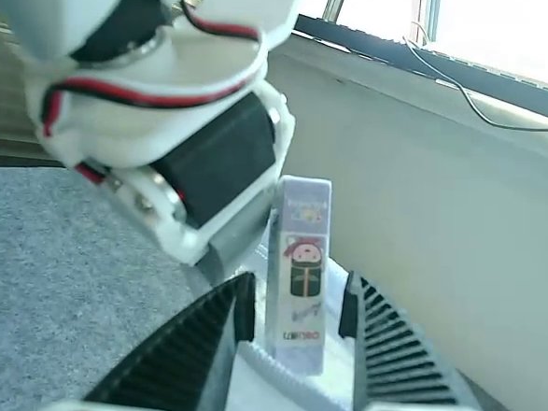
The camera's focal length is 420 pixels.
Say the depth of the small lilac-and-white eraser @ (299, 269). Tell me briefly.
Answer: From the lens, the small lilac-and-white eraser @ (299, 269) is about 125 millimeters away.
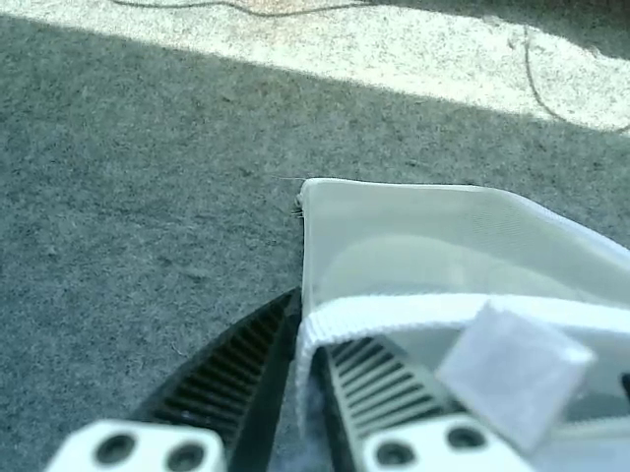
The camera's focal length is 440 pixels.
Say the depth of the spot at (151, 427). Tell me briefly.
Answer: From the lens, the spot at (151, 427) is about 78 millimeters away.
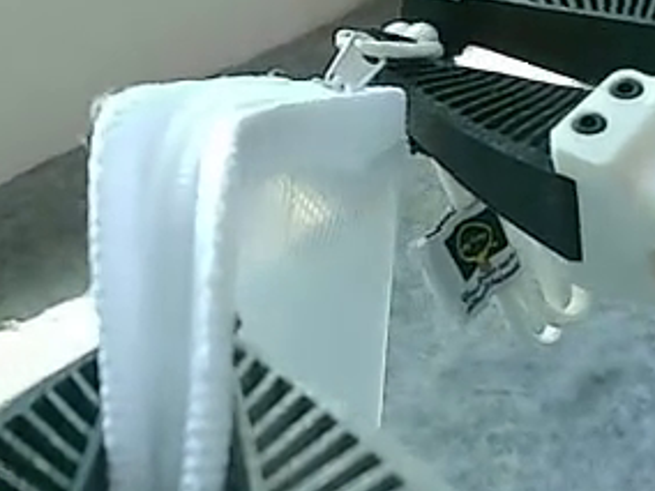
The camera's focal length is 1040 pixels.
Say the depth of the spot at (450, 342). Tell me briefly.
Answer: From the lens, the spot at (450, 342) is about 435 millimeters away.
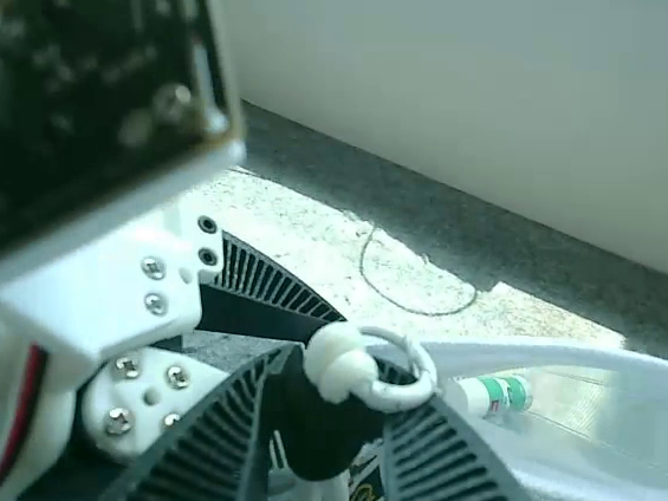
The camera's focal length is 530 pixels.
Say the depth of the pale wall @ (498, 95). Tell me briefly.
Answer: From the lens, the pale wall @ (498, 95) is about 455 millimeters away.
